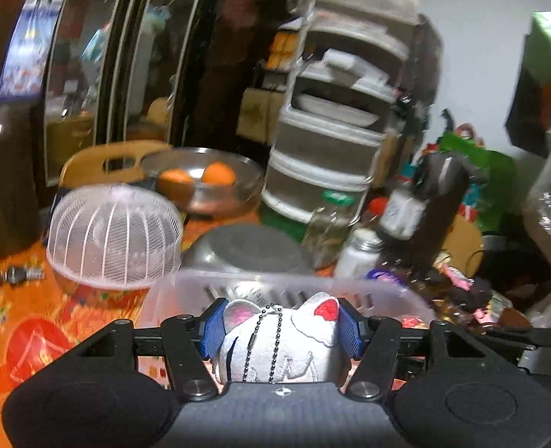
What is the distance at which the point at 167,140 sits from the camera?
3.605 feet

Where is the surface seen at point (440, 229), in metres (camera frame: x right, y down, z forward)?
(0.316, 0.006, 0.477)

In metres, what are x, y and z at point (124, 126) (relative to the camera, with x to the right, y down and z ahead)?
(-0.578, -0.379, 0.928)

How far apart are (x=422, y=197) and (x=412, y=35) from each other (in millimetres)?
360

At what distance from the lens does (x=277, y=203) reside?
24.43 inches

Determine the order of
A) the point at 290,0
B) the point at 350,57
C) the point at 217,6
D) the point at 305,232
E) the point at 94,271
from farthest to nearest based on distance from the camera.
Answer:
the point at 290,0
the point at 217,6
the point at 305,232
the point at 350,57
the point at 94,271

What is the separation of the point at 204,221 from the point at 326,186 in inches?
10.80

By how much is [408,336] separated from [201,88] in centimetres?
122.2

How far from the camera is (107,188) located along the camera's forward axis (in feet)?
1.237

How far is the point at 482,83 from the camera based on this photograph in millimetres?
862

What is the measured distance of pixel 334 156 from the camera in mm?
546

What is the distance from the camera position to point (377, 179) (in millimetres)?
911

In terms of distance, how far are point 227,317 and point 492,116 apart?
4.318 feet

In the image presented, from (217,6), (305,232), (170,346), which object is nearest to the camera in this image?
(170,346)

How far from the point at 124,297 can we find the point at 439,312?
49.2 cm

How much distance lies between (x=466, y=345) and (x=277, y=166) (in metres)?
0.553

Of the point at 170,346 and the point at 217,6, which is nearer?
the point at 170,346

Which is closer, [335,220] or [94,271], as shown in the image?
[94,271]

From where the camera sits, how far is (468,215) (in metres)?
0.824

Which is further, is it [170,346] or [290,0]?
[290,0]

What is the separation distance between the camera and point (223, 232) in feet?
1.483

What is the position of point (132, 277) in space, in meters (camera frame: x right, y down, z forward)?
(-0.184, 0.067, 0.326)

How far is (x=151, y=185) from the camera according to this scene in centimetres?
52.6
